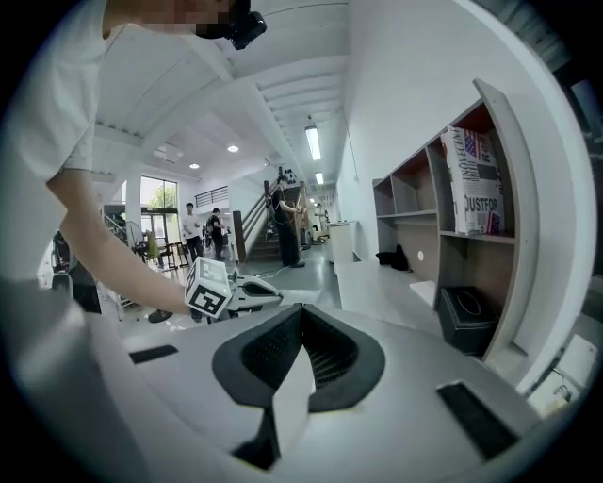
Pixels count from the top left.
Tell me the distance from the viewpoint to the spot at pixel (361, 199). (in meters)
1.86
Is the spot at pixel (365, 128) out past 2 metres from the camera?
No.
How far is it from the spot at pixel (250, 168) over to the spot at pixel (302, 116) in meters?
2.71
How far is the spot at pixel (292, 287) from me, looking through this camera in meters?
1.91
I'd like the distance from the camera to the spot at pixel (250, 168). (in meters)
4.12
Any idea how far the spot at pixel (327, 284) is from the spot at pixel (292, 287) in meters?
0.48
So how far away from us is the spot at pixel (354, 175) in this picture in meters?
2.03
